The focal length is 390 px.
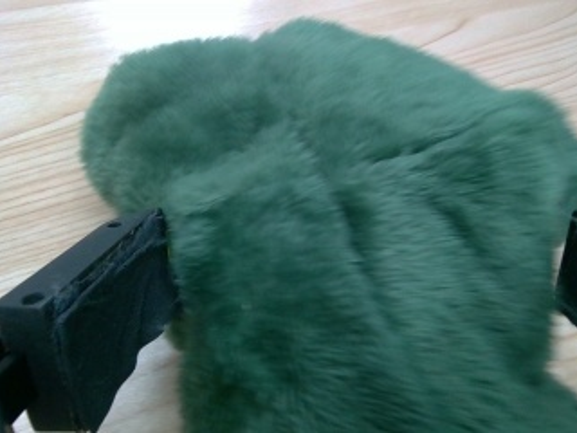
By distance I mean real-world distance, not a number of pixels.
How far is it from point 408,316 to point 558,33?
248 mm

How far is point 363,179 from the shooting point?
8.4 cm

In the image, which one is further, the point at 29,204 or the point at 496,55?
the point at 496,55

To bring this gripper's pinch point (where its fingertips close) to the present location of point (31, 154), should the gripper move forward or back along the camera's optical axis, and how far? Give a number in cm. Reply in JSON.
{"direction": "forward", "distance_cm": 3.5}

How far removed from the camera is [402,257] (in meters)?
0.075

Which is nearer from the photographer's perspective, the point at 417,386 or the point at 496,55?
the point at 417,386

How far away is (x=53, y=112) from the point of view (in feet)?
0.505

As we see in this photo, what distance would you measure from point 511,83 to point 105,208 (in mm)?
200

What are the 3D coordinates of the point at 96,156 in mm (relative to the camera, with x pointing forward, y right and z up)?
(116, -54, 17)

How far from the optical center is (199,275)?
0.077 m

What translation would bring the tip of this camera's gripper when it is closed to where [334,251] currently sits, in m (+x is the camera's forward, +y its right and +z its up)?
(-0.035, -0.011, -0.005)

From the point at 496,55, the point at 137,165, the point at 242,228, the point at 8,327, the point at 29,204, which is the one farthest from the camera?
the point at 496,55

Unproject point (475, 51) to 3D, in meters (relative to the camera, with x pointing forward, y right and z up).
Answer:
(0.205, 0.102, 0.090)

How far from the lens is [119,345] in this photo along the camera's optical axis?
7.2 cm

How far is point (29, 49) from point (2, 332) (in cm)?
15.1

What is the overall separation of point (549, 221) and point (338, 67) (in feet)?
0.209

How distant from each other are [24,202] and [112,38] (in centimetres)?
8.3

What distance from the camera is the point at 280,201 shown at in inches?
3.26

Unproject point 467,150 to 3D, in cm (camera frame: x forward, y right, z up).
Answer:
(8.6, 4.1, 1.5)

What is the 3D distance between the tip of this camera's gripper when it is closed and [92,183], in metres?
0.079

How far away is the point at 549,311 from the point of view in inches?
3.01

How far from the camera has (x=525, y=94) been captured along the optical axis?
9.0 cm

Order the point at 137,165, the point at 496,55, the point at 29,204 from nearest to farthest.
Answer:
the point at 137,165 < the point at 29,204 < the point at 496,55

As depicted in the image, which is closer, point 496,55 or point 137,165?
point 137,165

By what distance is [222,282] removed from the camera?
0.079 meters

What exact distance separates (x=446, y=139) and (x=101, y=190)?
9.6 centimetres

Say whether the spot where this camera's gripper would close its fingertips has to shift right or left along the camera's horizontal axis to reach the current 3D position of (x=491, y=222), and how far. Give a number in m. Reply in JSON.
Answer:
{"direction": "right", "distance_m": 0.024}
